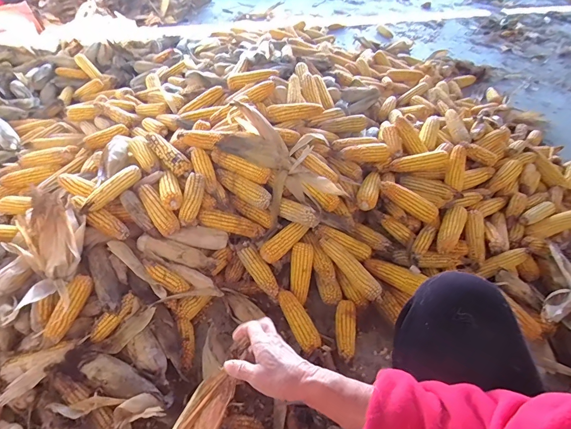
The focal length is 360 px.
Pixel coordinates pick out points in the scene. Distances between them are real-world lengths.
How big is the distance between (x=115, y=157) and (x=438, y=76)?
1699mm

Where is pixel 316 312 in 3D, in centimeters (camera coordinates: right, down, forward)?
(8.2, 25.9, 94.4)

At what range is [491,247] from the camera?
996mm

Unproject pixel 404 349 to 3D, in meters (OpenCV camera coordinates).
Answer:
(0.157, 0.179, 0.473)

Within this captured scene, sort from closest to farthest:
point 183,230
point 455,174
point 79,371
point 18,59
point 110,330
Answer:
1. point 79,371
2. point 110,330
3. point 183,230
4. point 455,174
5. point 18,59

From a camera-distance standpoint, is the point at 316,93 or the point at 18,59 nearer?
the point at 316,93

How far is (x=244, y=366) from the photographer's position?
0.45m

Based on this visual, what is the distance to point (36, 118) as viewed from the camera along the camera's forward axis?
1490 mm

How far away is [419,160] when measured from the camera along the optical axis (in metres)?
1.09

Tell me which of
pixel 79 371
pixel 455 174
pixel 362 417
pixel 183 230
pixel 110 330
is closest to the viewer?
pixel 362 417

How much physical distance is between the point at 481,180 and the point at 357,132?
1.416ft

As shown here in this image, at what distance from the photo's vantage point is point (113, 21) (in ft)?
7.27

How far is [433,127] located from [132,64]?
5.021 feet

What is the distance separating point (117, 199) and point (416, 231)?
2.703ft

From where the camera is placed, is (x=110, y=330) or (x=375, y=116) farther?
(x=375, y=116)

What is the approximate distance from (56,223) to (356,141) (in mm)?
813

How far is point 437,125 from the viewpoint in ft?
4.25

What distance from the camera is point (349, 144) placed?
1.08 metres

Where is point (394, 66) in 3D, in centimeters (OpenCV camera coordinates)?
(58.1, -79.3, 191.0)

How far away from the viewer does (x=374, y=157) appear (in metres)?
1.10

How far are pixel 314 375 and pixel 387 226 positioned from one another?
675 millimetres

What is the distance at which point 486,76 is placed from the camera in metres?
2.39
